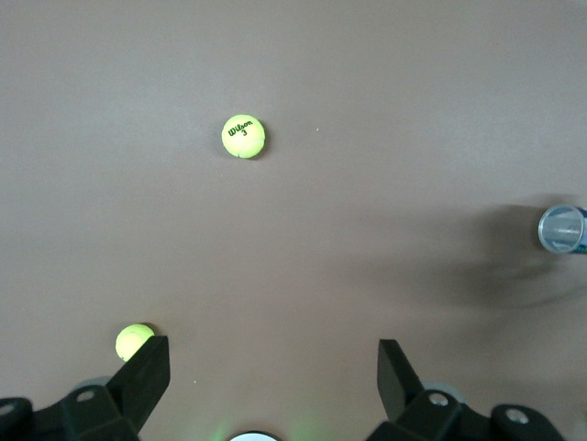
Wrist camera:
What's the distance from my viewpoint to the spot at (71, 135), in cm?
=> Approx. 61.5cm
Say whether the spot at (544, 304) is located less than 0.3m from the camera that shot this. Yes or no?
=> No
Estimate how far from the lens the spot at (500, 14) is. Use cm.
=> Approx. 57.2cm
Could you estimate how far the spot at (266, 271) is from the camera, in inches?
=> Approx. 25.6in
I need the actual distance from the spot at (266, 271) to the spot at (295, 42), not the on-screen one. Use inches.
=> Approx. 15.5in
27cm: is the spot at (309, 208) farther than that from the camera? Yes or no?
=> Yes
